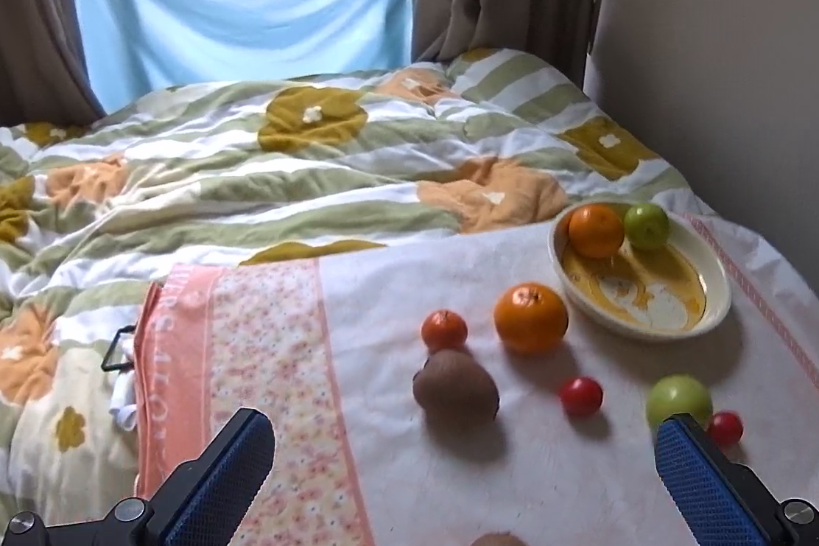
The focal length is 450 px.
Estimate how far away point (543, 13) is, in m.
1.287
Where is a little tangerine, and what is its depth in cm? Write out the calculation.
Position in the image: (593, 228)
Edges: (596, 204), (596, 259)
Apparent size = 259 - 204 = 55 px
Real size ≈ 5.6 cm
Distance = focal length * real size / apparent size = 450 * 5.6 / 55 = 45.8 cm
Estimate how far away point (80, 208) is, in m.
0.692
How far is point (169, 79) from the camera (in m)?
1.163
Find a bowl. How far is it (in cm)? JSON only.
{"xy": [662, 295], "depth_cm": 43.2}
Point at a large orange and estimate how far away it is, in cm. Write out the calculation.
Position in the image: (527, 315)
Edges: (496, 330), (566, 307)
Apparent size = sqrt((566 - 496)^2 + (330 - 307)^2) = 74 px
Real size ≈ 5.8 cm
Distance = focal length * real size / apparent size = 450 * 5.8 / 74 = 35.3 cm
